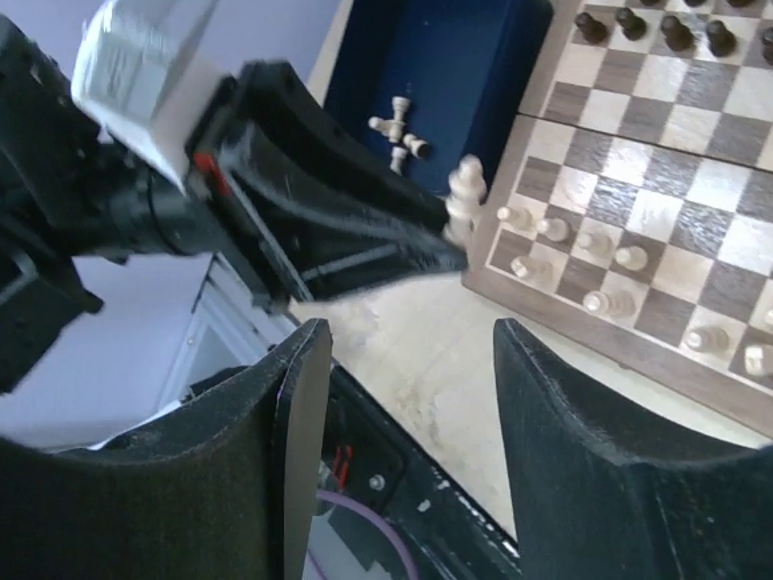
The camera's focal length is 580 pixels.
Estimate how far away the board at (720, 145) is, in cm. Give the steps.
True size ≈ 25.5 cm
Edge pixels: (715, 408), (723, 0)
Size in the image = √((723 - 715)² + (408 - 0)²) = 408 px
Distance = focal length · true size / size in the image = 580 · 25.5 / 408 = 36.2 cm
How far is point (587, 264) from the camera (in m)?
0.407
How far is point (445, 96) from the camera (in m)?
0.533
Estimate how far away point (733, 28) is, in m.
0.359
